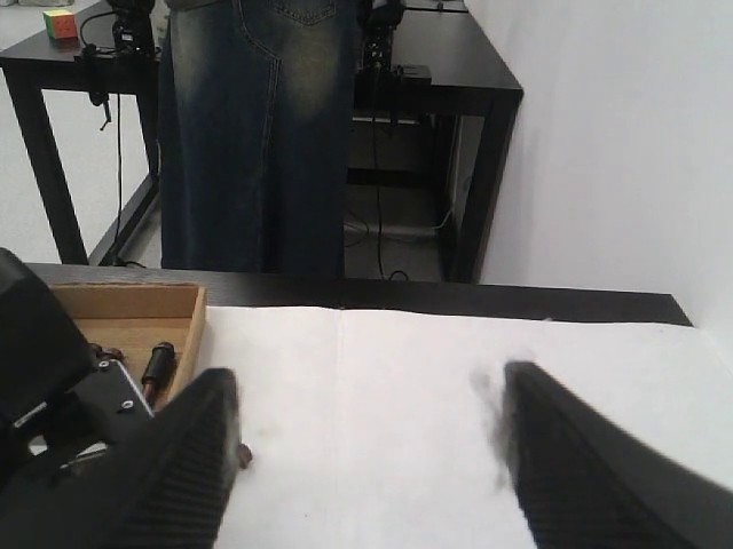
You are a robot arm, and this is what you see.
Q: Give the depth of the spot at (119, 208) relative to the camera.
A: Approx. 1.892 meters.
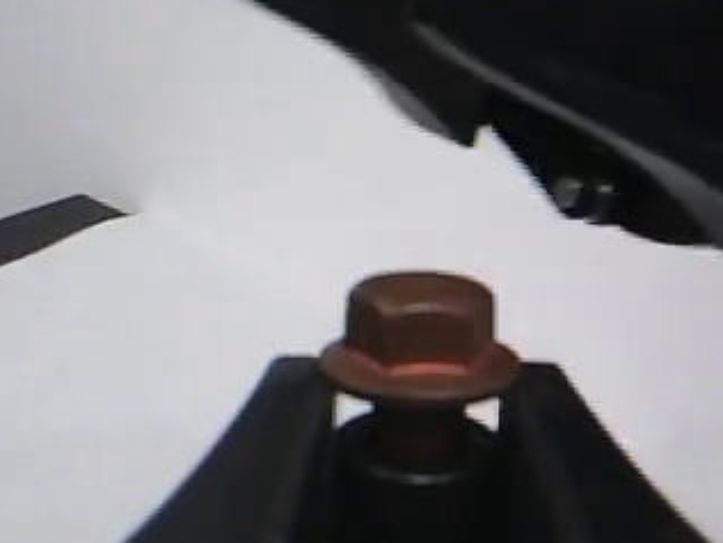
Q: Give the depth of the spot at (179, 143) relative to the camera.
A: Approx. 0.858 meters.
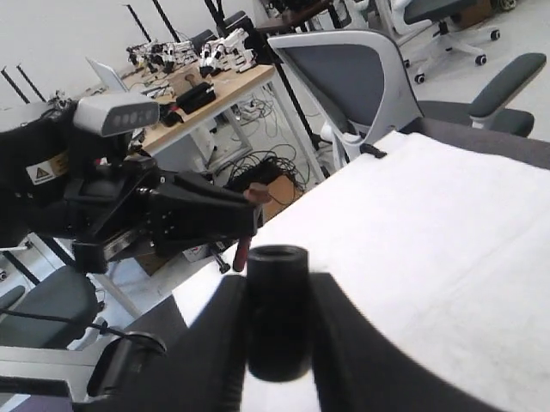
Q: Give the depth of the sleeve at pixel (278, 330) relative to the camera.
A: Approx. 0.108 meters.
